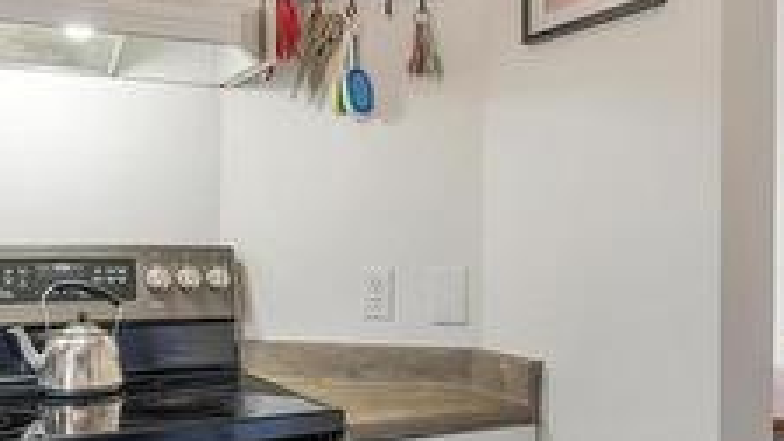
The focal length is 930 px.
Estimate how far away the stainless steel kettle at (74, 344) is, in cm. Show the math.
Opposite edges: (66, 279), (66, 396)
Real span ≈ 21.6 cm
Span in the image = 396 − 279 = 117 px
Distance = focal length × real span ÷ span in the image = 930 × 21.6 ÷ 117 = 171.7 cm
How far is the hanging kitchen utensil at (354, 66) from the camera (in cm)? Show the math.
Opposite edges: (354, 6), (353, 116)
Real span ≈ 24.2 cm
Span in the image = √((354 − 353)² + (116 − 6)²) = 110 px
Distance = focal length × real span ÷ span in the image = 930 × 24.2 ÷ 110 = 204.6 cm
